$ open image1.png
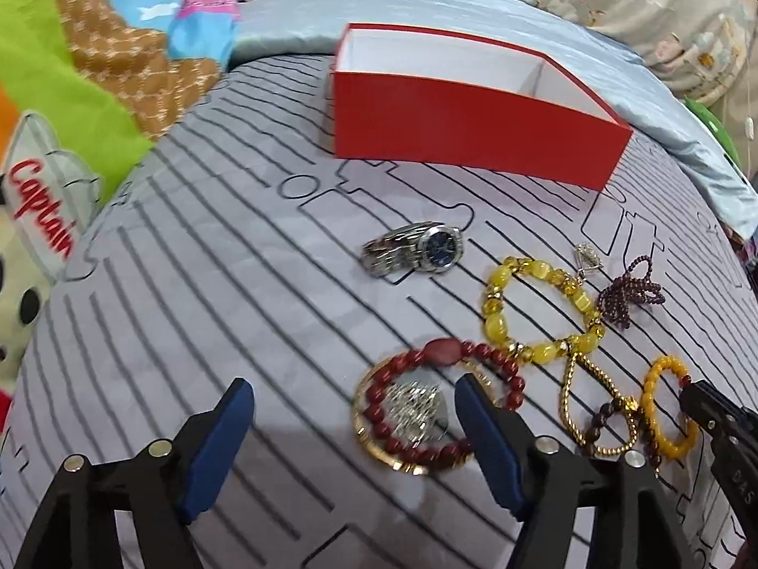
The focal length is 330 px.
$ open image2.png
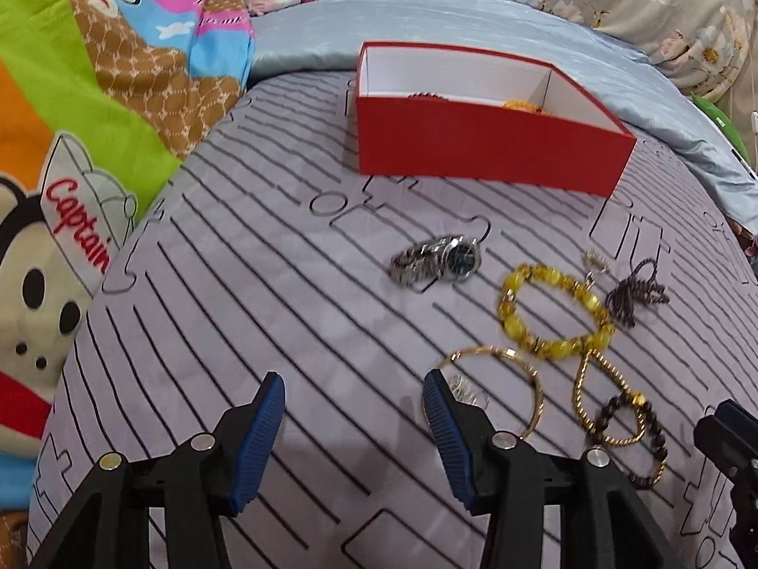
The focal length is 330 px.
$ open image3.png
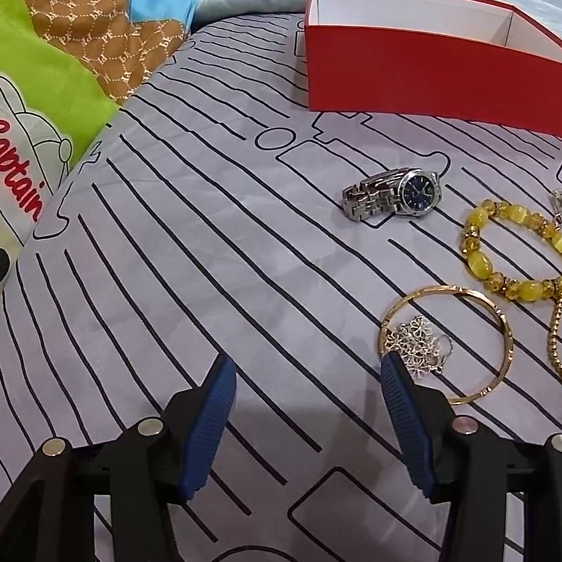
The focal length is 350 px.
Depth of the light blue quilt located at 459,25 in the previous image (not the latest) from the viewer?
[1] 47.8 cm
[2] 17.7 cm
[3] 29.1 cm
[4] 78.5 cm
[1] 47.8 cm
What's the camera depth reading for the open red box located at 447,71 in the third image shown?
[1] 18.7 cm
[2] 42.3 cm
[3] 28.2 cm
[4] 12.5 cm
[1] 18.7 cm
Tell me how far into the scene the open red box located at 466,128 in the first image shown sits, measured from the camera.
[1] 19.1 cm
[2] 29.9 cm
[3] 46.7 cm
[1] 19.1 cm
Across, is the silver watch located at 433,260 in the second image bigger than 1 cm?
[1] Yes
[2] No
[1] Yes
